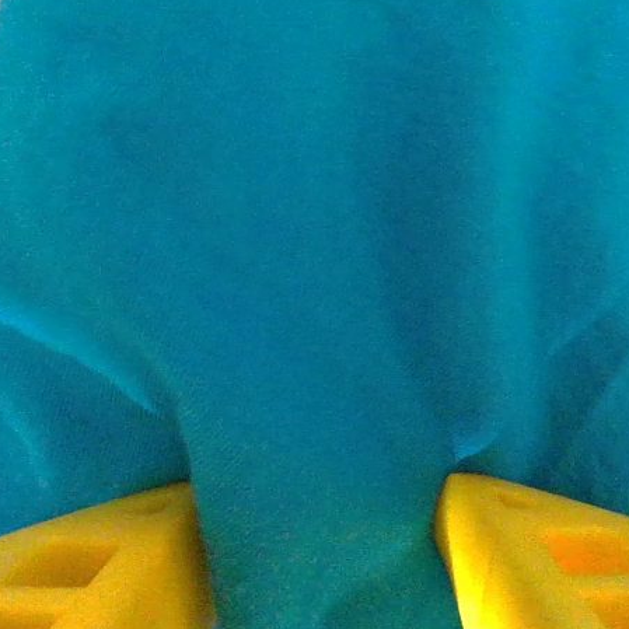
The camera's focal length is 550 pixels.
In the plane at right angles to the fingers, the tool must move to align with the teal cloth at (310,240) by 0cm left and 4cm up.
The z-distance from the camera to the teal cloth is 8cm.
